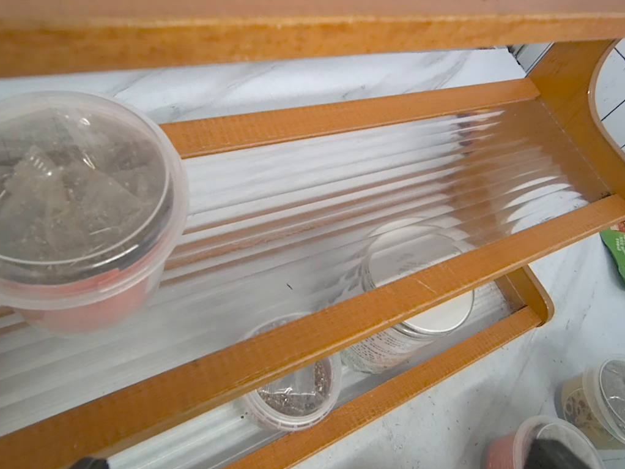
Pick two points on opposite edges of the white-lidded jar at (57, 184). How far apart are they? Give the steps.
True span ≈ 7.8 cm
Edge pixels: (4, 304), (97, 96)
Span in pixels = √((97 - 4)² + (304 - 96)²) = 228 px
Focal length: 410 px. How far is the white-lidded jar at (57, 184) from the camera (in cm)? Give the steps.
Distance = focal length · true span / span in pixels = 410 · 7.8 / 228 = 14.0 cm
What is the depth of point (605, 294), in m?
0.513
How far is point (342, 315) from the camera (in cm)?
21.2
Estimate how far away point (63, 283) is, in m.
0.125
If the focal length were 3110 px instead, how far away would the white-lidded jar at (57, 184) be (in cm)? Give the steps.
Distance = focal length · true span / span in pixels = 3110 · 7.8 / 228 = 106.4 cm
